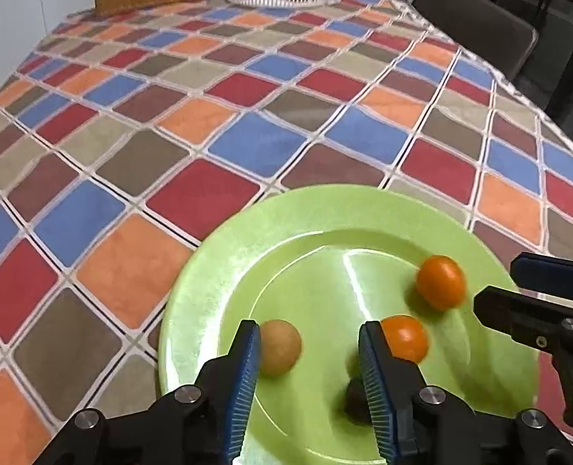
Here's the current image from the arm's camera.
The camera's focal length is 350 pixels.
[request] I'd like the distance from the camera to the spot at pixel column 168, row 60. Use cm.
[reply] Somewhere near 42.1 centimeters.
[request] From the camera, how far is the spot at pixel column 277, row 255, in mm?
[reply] Its depth is about 214 millimeters.
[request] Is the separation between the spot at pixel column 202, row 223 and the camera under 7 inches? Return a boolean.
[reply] False
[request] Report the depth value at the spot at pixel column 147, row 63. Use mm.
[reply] Maybe 416 millimeters.
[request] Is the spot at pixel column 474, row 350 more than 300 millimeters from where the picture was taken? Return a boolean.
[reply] False
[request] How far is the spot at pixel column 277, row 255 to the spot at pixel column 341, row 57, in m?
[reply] Around 0.354 meters, point to point.
